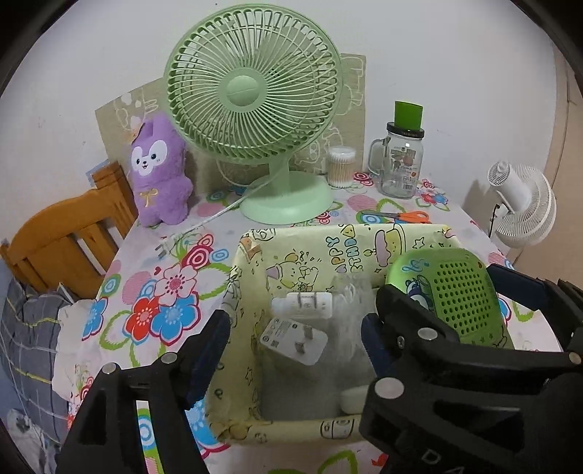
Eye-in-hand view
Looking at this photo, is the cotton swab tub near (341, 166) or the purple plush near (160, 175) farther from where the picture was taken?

The cotton swab tub.

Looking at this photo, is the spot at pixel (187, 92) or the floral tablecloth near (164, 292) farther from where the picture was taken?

The floral tablecloth near (164, 292).

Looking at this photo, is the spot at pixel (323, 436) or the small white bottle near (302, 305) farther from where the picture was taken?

The small white bottle near (302, 305).

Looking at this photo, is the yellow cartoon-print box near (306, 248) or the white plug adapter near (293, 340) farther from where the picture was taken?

The yellow cartoon-print box.

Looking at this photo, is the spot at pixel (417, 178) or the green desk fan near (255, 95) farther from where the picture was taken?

The spot at pixel (417, 178).

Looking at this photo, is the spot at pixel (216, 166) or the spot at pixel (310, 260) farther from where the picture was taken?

The spot at pixel (216, 166).

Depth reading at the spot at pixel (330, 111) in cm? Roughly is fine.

23 cm.

